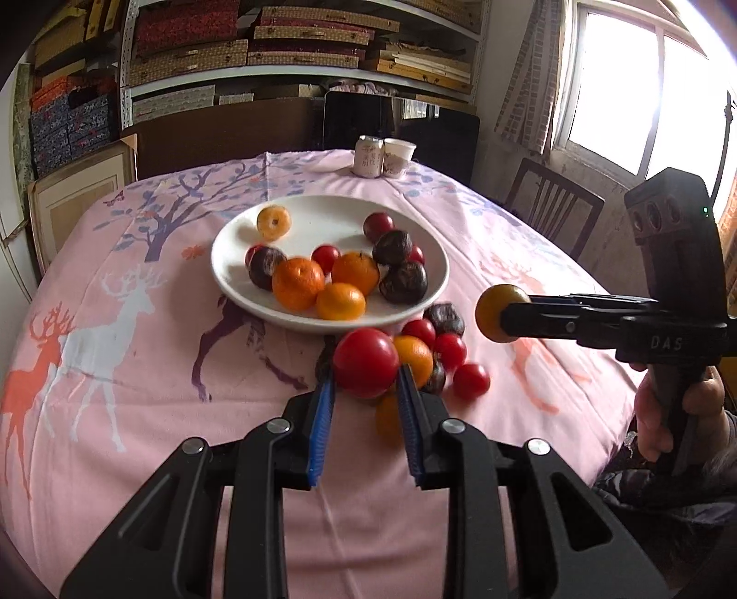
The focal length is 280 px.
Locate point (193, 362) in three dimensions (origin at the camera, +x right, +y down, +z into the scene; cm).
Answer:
(-14.3, 4.9, 20.2)

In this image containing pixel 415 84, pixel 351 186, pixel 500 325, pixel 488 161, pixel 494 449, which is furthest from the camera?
pixel 488 161

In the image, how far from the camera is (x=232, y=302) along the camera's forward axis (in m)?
0.257

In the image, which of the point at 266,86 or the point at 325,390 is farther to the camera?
the point at 266,86

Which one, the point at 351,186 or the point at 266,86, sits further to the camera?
the point at 266,86

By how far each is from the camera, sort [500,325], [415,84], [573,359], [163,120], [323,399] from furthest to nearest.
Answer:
1. [415,84]
2. [163,120]
3. [573,359]
4. [500,325]
5. [323,399]

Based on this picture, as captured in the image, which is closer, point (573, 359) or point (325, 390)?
point (325, 390)

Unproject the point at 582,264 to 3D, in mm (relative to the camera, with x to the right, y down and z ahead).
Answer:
(1184, -212, 1197)

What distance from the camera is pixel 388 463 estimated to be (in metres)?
0.165

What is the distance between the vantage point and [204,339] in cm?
22.1

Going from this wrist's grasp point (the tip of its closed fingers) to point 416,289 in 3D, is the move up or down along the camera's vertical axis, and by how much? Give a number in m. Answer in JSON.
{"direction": "up", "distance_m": 0.048}

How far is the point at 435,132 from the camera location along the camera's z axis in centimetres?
131.3

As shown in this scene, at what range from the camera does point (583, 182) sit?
1.051 m

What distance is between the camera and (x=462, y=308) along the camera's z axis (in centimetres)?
29.5

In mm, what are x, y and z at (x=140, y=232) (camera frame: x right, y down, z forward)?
(-355, -113, 334)

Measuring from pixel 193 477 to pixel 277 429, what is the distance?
0.101ft

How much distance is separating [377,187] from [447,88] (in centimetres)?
131.0

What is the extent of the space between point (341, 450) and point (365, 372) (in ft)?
0.305

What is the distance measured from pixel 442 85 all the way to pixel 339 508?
5.805 ft

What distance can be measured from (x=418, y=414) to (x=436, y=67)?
5.674ft

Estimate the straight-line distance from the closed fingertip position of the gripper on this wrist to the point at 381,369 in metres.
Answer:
0.021

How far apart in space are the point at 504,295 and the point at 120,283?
0.386 meters

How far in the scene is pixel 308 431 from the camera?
0.078 meters

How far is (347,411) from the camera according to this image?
0.636 ft

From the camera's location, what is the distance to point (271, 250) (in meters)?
0.253

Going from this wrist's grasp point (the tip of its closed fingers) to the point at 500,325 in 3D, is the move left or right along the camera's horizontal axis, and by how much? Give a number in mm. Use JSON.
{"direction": "right", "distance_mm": 75}

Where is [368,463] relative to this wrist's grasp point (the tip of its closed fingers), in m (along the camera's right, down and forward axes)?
(0.003, 0.070, 0.034)
